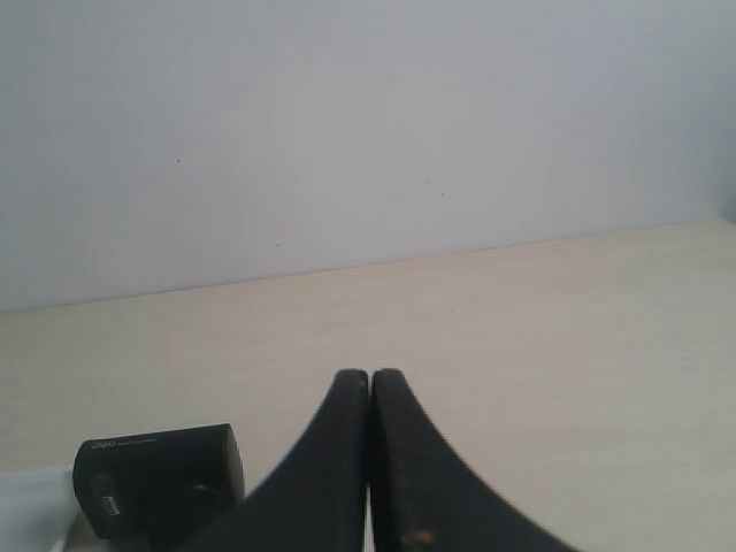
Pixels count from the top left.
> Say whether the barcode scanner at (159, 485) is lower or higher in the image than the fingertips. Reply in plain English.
The barcode scanner at (159, 485) is lower in the image.
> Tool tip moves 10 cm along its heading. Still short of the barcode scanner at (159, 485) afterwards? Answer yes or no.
Yes
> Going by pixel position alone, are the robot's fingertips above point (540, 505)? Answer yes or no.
Yes.
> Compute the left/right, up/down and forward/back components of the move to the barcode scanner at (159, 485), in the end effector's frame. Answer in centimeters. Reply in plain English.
Using the gripper's own axes, the move from the fingertips to the barcode scanner at (159, 485) is 12.3 cm to the left, 18.0 cm down and 17.5 cm forward.
